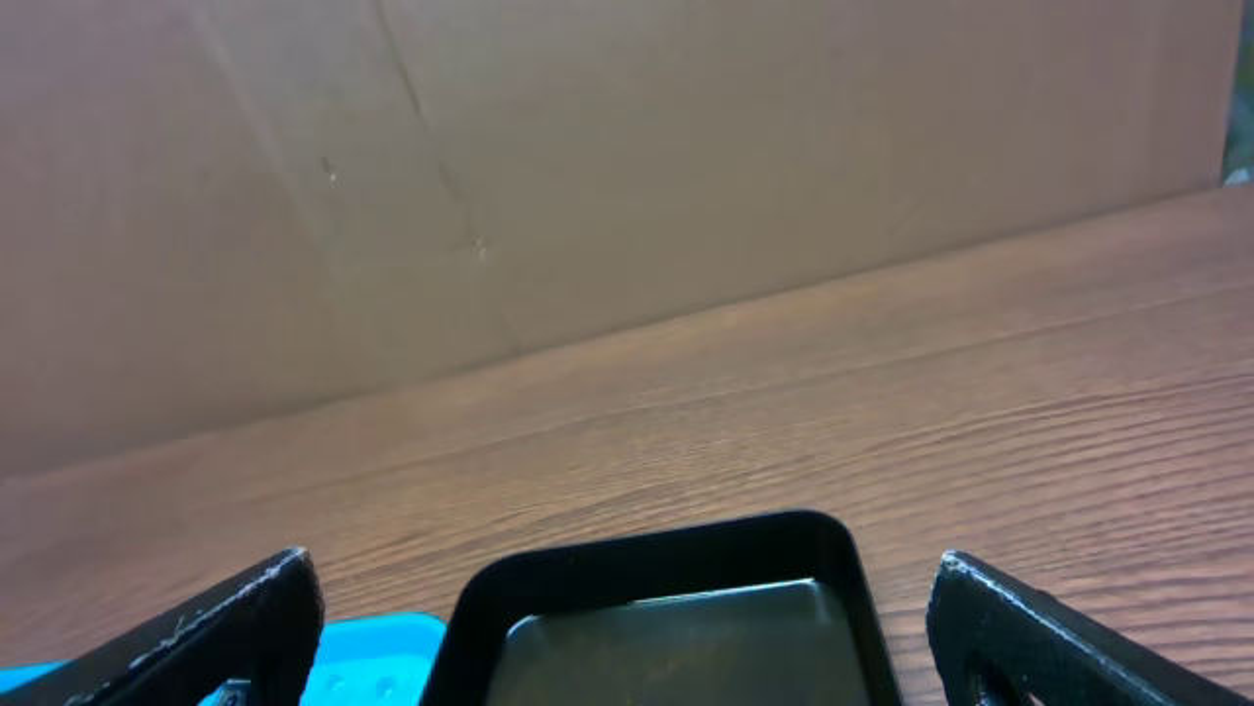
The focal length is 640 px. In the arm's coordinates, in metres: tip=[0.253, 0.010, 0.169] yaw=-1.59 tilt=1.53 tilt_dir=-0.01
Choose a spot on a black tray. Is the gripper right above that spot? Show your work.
Black tray: at (667, 559)
Spot straight below the gripper: below the image
Error right in the image ≈ -0.022 m
Error up in the image ≈ 0.163 m
Image right, in the arm's axes = (cos(yaw), sin(yaw)) = (cos(-1.59), sin(-1.59)) = (-0.019, -1.000)
Image up, in the arm's axes = (-sin(yaw), cos(yaw)) = (1.000, -0.019)
Move = error right · image right + error up · image up = -0.022 · (-0.019, -1.000) + 0.163 · (1.000, -0.019) = (0.163, 0.019) m
Target = tip + move = (0.253, 0.010) + (0.163, 0.019) = (0.416, 0.029) m
Distance to move = √(0.163² + 0.019²) = 0.164 m
Lined up (within 0.02 m)? 0.164 ≥ 0.02, so no
